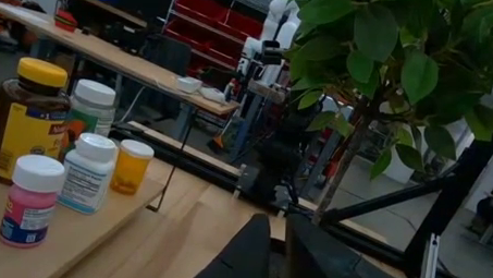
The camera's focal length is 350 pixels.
The lateral correction needed for the yellow cap near <40, 71> is to the left.
From the hand camera's perspective, the yellow cap near <40, 71> is offset from the gripper centerline by 0.029 meters up.
